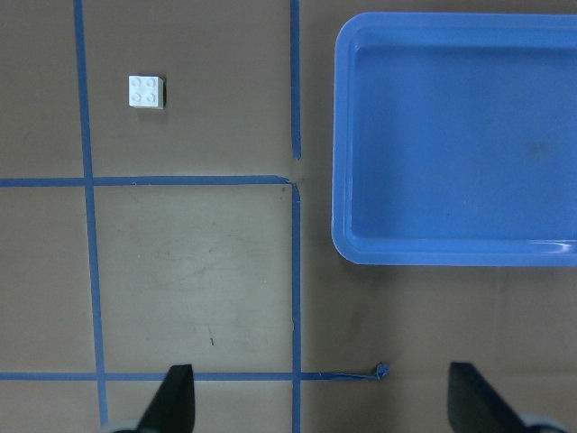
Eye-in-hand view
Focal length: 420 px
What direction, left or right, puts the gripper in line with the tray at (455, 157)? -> right
